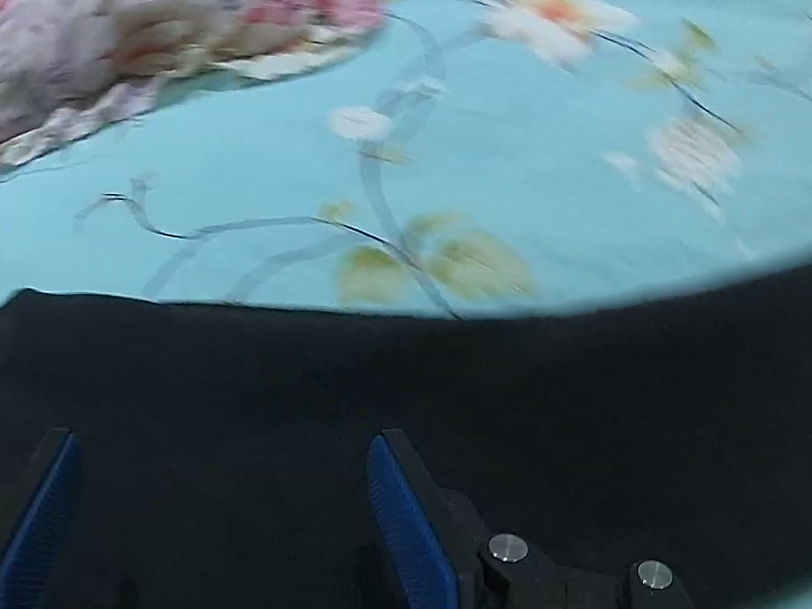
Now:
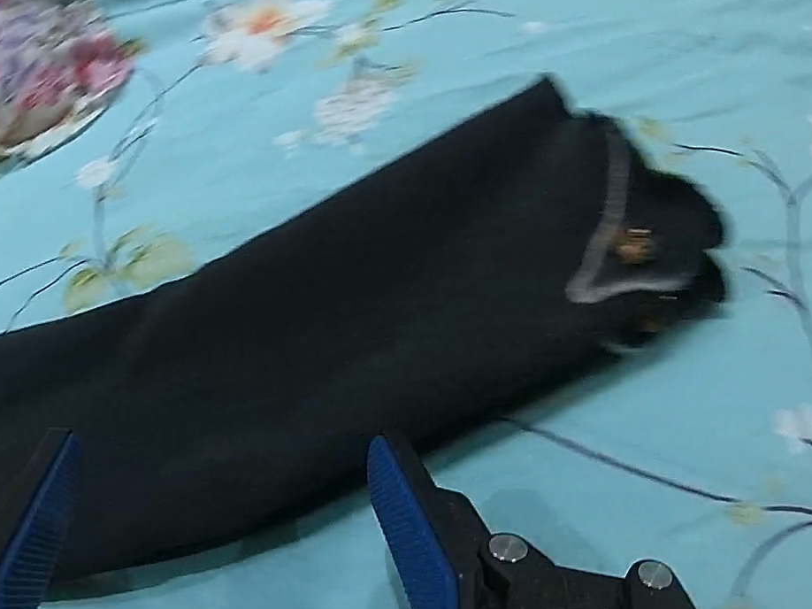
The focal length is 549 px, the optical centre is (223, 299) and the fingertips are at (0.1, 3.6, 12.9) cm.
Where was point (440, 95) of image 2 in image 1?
[790, 181]
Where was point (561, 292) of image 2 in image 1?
out of view
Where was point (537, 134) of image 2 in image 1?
out of view
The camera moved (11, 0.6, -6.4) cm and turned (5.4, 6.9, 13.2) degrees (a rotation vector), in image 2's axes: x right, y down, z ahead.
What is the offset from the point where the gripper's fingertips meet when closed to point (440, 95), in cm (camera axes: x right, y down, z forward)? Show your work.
Same point in image 1: (790, 181)
Lens distortion: too large to triangulate
Estimated depth ≈ 24.2 cm
Right of the camera ≈ 10.7 cm
Down from the camera ≈ -10.1 cm
Offset = (right, down, depth) - fingertips = (10.7, -10.1, 24.2) - (0.1, 3.6, 12.9) = (10.6, -13.7, 11.3) cm
Between the fingers? no
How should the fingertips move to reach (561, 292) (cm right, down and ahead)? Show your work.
Same point in image 1: out of view, so can't triangulate
Estimated depth ≈ 13.5 cm
Right of the camera ≈ 9.6 cm
Down from the camera ≈ -0.2 cm
Offset = (right, down, depth) - fingertips = (9.6, -0.2, 13.5) - (0.1, 3.6, 12.9) = (9.5, -3.8, 0.6) cm
Between the fingers? no
